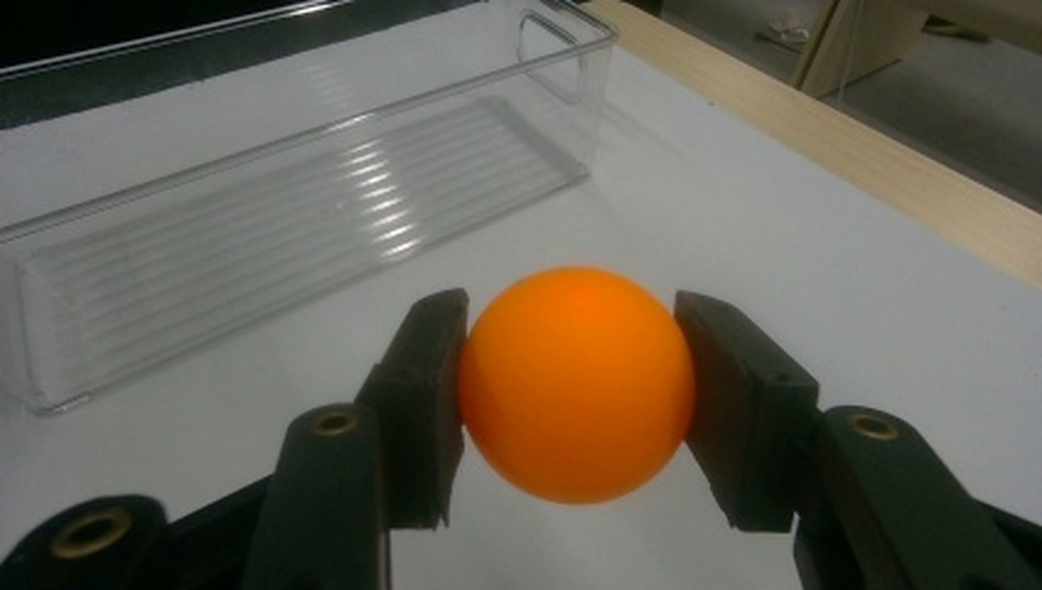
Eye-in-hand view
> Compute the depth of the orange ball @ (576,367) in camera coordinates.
6.8 centimetres
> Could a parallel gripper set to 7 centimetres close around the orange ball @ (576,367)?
yes
